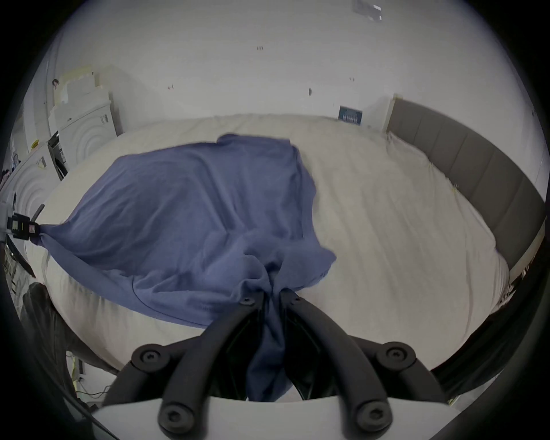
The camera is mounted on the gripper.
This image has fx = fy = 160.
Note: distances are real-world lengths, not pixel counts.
The distance from the spot at pixel <317, 115> to the spot at pixel <314, 163> is 32.9 inches.
Relative to the camera, the spot at pixel <233, 117> sits at a depth of 31.4 inches.
The direct distance between the spot at pixel <268, 185> and the spot at pixel <331, 219> works out to 4.8 inches.
The Euclidean distance from the spot at pixel <249, 247> to the spot at pixel <349, 165> measures 14.1 inches.
Relative to the camera, the spot at pixel <349, 165> sits at a depth of 15.5 inches.
Of the spot at pixel <317, 115> and the spot at pixel <268, 185>, the shallower in depth is the spot at pixel <268, 185>.
Of the spot at pixel <249, 247> and the spot at pixel <314, 163>, the lower depth value goes to the spot at pixel <249, 247>.
